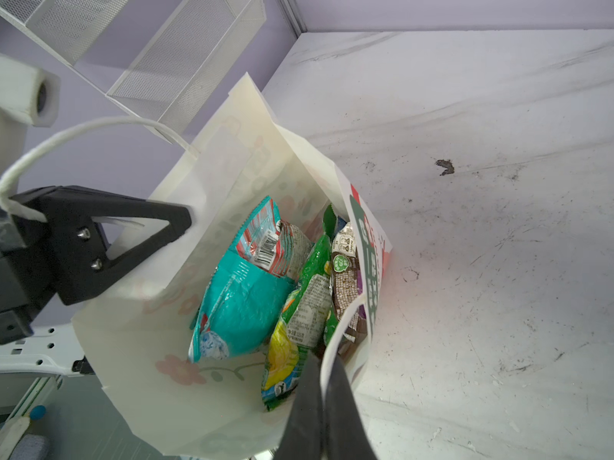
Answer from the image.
the spot at pixel x=81, y=266 range from camera (mm) = 178
the spot at pixel x=257, y=237 depth estimate (mm) = 222
the brown packet at x=345, y=278 camera range (mm) = 224
the green packet at x=310, y=294 range from camera (mm) = 230
the teal packet at x=244, y=302 distance from the brown packet at x=345, y=278 (mm) = 88
